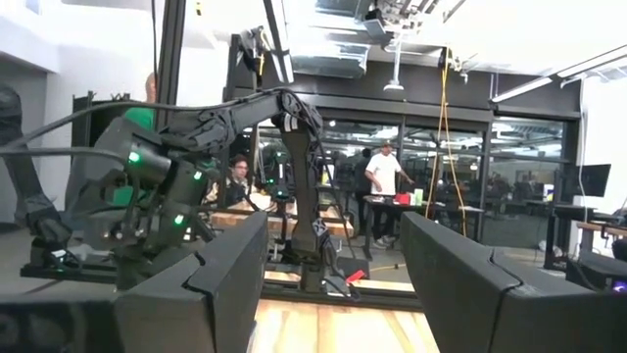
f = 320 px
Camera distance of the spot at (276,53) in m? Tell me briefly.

Roughly 3.29 metres.

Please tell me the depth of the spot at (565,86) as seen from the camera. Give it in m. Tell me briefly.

The spot at (565,86) sits about 4.29 metres away.

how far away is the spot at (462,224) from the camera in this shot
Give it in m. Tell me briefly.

4.31 metres, roughly.

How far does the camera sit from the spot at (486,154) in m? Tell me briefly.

I'd say 4.35 metres.

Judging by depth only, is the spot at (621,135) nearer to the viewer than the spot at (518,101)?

Yes

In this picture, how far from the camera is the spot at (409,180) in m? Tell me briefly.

Approximately 4.01 metres.

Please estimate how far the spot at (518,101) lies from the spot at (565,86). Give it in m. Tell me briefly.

Around 0.66 metres, point to point.

